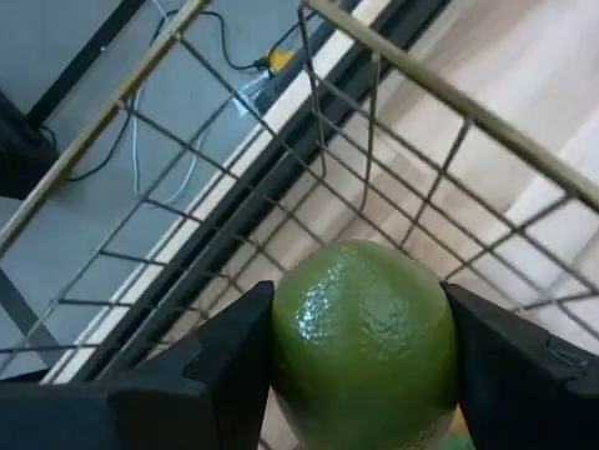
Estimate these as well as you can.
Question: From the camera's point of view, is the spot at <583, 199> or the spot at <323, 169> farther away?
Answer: The spot at <323, 169>.

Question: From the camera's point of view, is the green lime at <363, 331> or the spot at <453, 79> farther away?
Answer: The spot at <453, 79>.

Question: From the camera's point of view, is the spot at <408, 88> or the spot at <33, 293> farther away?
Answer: The spot at <33, 293>.

